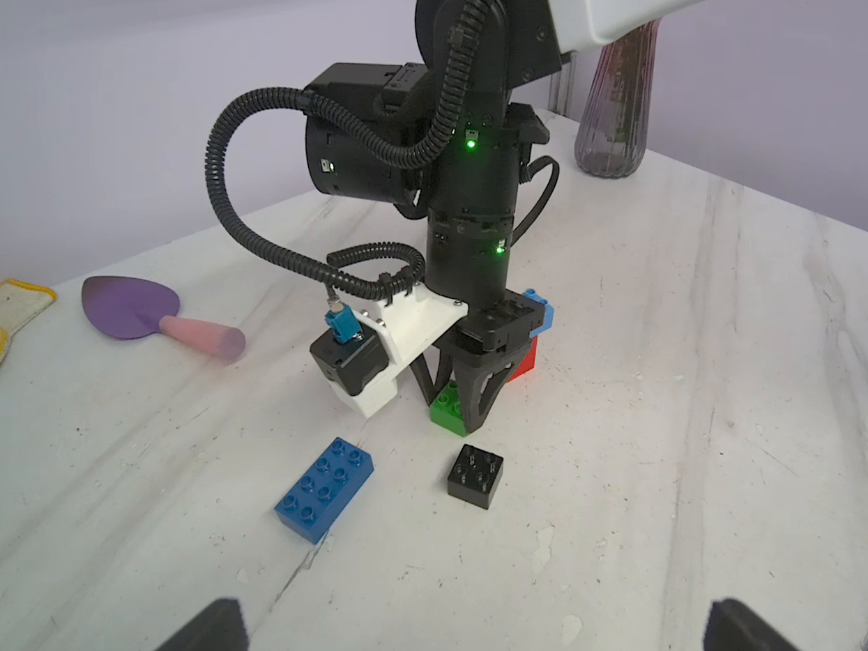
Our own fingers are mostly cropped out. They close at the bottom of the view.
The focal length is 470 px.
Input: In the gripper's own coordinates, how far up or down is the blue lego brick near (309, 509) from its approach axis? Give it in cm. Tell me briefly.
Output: Shift 13.9 centimeters down.
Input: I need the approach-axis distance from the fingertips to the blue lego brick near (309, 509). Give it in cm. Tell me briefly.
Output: About 17.7 centimeters, forward only.
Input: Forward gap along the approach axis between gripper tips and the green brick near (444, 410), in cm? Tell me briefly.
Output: About 25.6 centimeters along the axis.
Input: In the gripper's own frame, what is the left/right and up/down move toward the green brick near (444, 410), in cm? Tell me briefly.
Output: Move 3.2 centimeters left and 11.6 centimeters down.
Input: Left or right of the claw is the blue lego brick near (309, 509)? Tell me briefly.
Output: Left!
